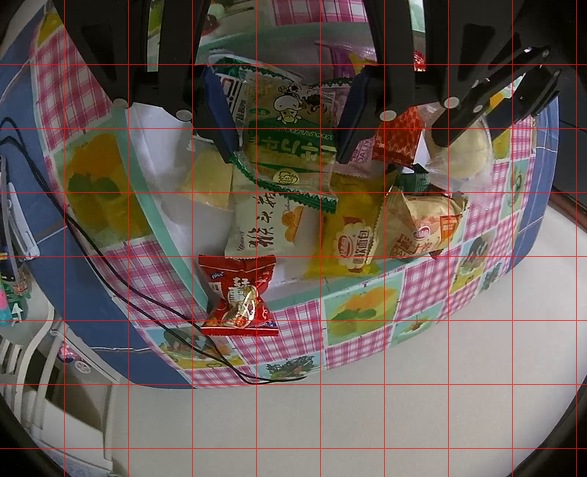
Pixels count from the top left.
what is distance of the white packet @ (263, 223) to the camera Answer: 6.9 inches
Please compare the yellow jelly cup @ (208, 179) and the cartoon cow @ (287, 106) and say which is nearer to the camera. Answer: the cartoon cow
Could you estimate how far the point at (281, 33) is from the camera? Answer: 4.6 inches
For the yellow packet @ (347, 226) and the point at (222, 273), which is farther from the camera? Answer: the point at (222, 273)
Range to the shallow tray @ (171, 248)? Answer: 6.7 inches
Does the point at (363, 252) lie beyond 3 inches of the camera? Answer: yep
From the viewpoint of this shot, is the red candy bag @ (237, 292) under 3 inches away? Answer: nope
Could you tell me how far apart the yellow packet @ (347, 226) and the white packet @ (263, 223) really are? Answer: 2.5 inches
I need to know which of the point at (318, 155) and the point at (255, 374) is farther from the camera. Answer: the point at (255, 374)
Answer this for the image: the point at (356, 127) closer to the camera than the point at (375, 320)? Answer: yep
